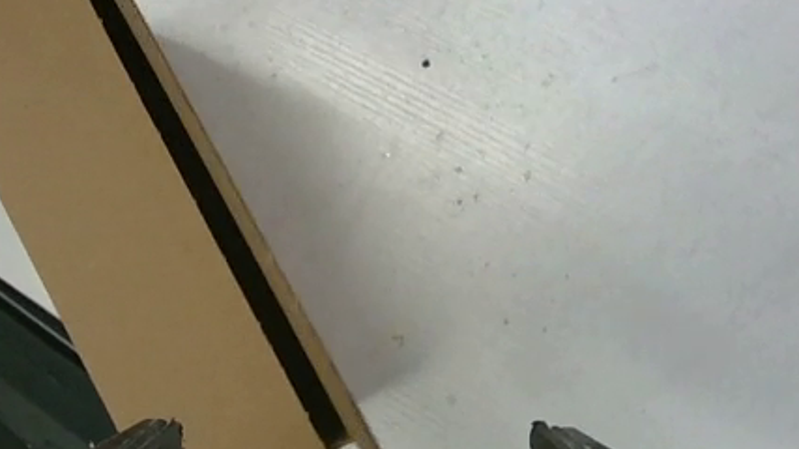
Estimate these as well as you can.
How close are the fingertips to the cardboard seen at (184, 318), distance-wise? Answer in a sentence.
Measured from the fingertips, the cardboard seen at (184, 318) is 11.7 cm away.

